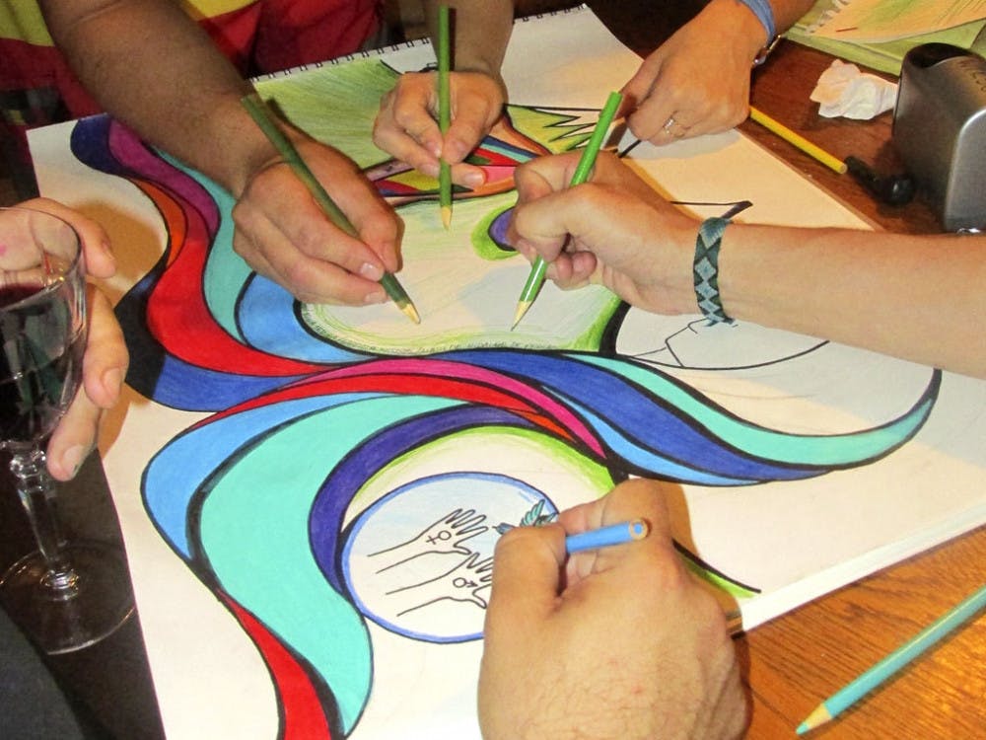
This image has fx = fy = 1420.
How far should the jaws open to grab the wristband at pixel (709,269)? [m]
0.017 metres
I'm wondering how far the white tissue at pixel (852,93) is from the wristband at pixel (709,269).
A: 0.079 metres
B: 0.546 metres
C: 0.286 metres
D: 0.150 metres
C
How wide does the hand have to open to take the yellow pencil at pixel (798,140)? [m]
0.008 metres
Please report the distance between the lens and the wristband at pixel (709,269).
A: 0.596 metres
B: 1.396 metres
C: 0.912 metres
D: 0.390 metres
C
